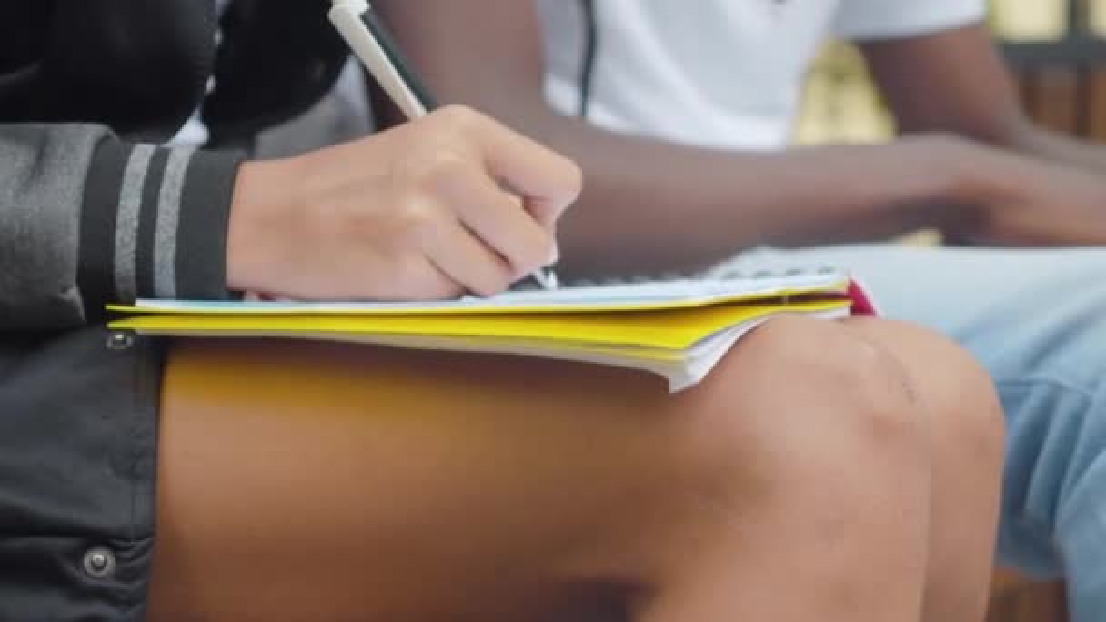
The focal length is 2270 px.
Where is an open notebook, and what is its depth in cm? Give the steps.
Location: (537, 319)
Edges: (111, 324), (864, 308)
Apparent size = sqrt((864 - 111)^2 + (324 - 308)^2) = 753 px
True size ≈ 23.3 cm
Distance from the camera = focal length * true size / apparent size = 2270 * 23.3 / 753 = 70.2 cm
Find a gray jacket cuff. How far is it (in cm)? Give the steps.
Location: (155, 224)
Edges: (91, 313), (204, 151)
Apparent size = sqrt((204 - 91)^2 + (313 - 151)^2) = 198 px
True size ≈ 6.4 cm
Distance from the camera = focal length * true size / apparent size = 2270 * 6.4 / 198 = 73.4 cm
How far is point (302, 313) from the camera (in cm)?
70.8
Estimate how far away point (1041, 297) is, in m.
1.014
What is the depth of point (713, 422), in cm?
71.5
